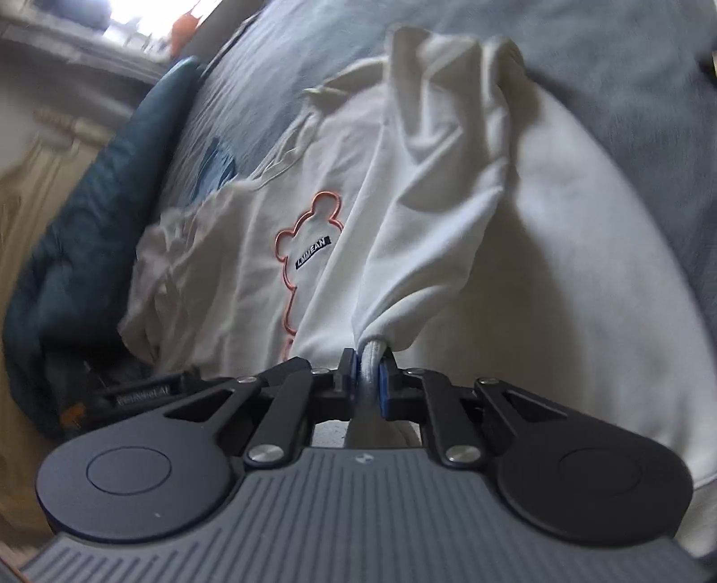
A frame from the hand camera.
In this photo, of the spot at pixel (538, 277) and the dark teal quilt at (80, 250), the more distant one is the dark teal quilt at (80, 250).
The 3D distance between the dark teal quilt at (80, 250) and the spot at pixel (408, 406) comes to 95.4 centimetres.
From the viewpoint of this photo, the spot at pixel (643, 196) is 15.9 centimetres away.
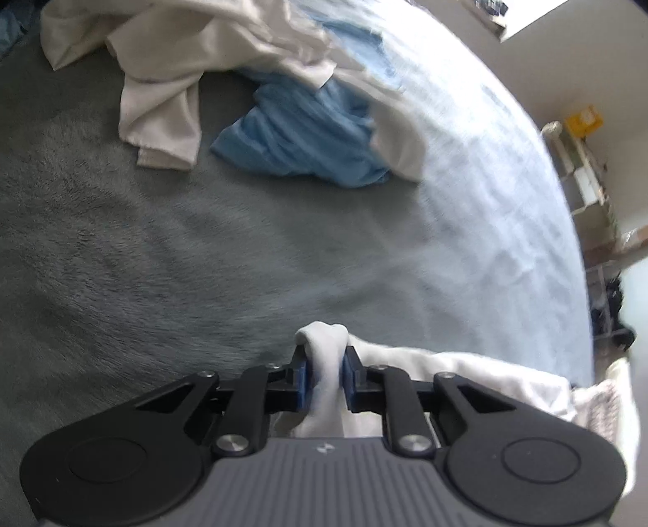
In this photo, of the crumpled blue garment at (305, 138) and the bed at (156, 266), the more distant one is the crumpled blue garment.
The 3D distance between the spot at pixel (548, 335) and the bed at (156, 266) comes to 62.8 centimetres.
From the viewpoint of this photo, the rumpled cream garment at (164, 79) is 20.5 centimetres away.
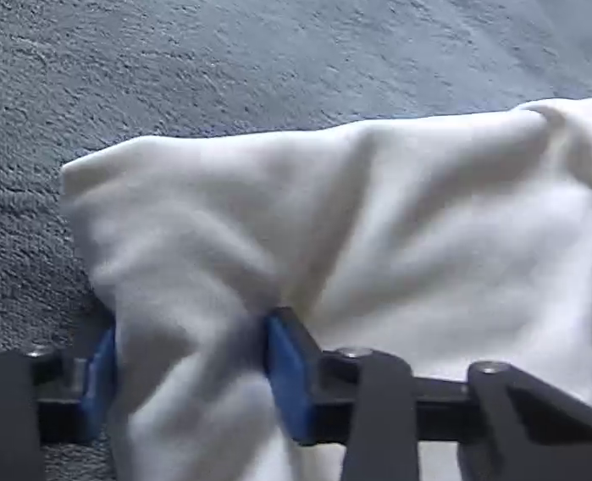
In this photo, of the folded white garment at (400, 226) and the spot at pixel (31, 240), the more distant one is the folded white garment at (400, 226).
The 3D distance between the spot at pixel (316, 396) and the folded white garment at (400, 226) comes to 9.9 centimetres.
From the viewpoint of this photo, the spot at pixel (396, 241) is 19.6 centimetres away.
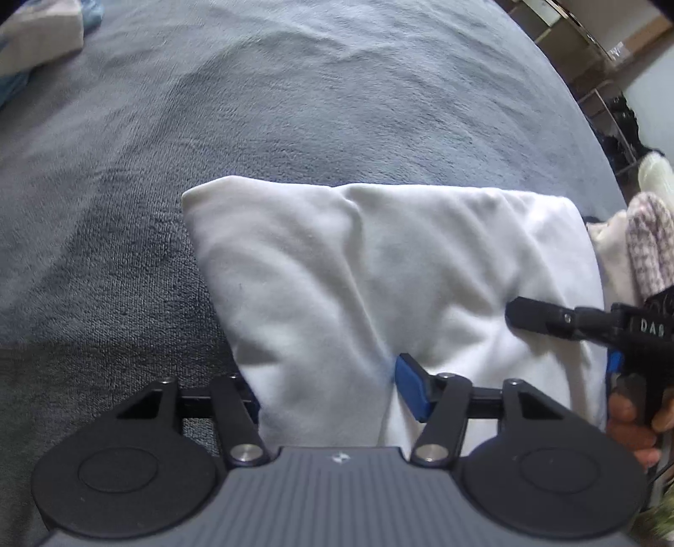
In this photo, of the spot at pixel (282, 207) and the spot at pixel (262, 174), the more distant one is the spot at pixel (262, 174).
The 3D distance between the nubbly grey fleece blanket at (295, 105) and the spot at pixel (209, 146) comes to 7.9 centimetres.
From the viewpoint of this photo, the spot at pixel (209, 146) is 18.8 centimetres away.
